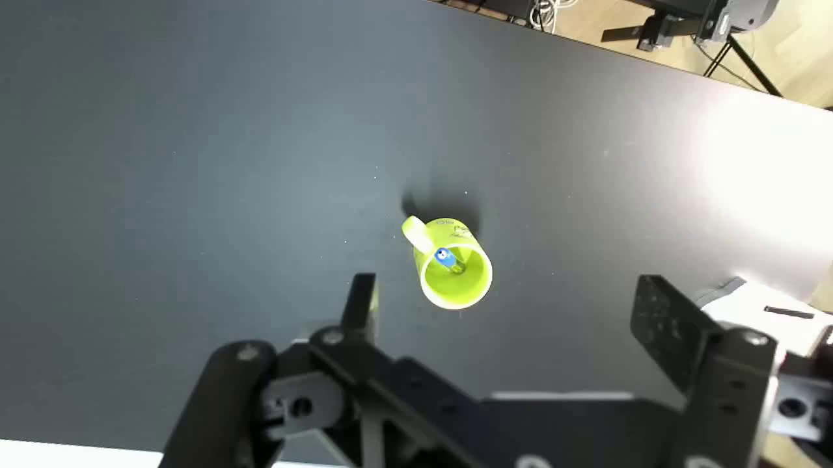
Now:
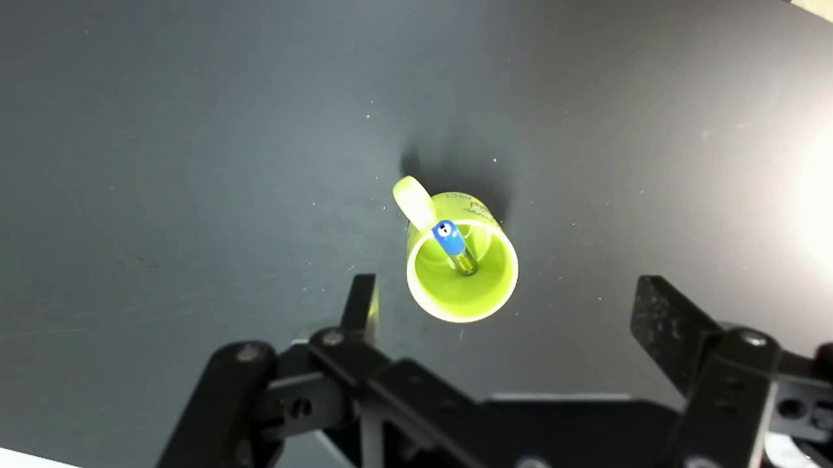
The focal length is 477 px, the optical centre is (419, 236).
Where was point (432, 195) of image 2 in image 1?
[427, 223]
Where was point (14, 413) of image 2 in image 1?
[146, 424]
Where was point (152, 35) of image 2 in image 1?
[220, 148]
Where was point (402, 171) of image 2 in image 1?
[403, 210]
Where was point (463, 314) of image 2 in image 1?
[458, 302]
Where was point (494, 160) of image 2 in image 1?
[466, 192]
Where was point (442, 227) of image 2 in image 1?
[440, 253]
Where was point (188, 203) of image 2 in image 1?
[257, 255]
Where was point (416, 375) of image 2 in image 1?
on the gripper
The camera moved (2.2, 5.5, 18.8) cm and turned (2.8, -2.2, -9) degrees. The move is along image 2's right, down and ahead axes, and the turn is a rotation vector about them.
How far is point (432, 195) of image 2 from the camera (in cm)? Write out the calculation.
Same point in image 1: (427, 223)
Lens distortion: small
With the camera's turn undone = (427, 223) rotated by (-2.8, 2.2, 9) degrees = (445, 249)
Parallax in y = 249 − 195 = 54 px
Pixels from centre = 249 − 236 = 13 px
Depth = (focal length × move down − pixels from centre × move ahead) ÷ parallax = (477 × 5.5 − 13 × 18.8) ÷ 54 = (2623.5 − 244.4) ÷ 54 = 2379.1 ÷ 54 = 44.1 cm
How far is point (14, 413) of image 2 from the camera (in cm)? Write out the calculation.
Same point in image 1: (146, 424)
Lens distortion: small
With the camera's turn undone = (146, 424) rotated by (-2.8, 2.2, 9) degrees = (138, 403)
Parallax in x = 138 − 14 = 124 px
Pixels from centre = 138 − 419 = -281 px
Depth = (focal length × move right − pixels from centre × move ahead) ÷ parallax = (477 × 2.2 − (-281) × 18.8) ÷ 124 = (1049.4 − (-5282.8)) ÷ 124 = 6332.2 ÷ 124 = 51.1 cm
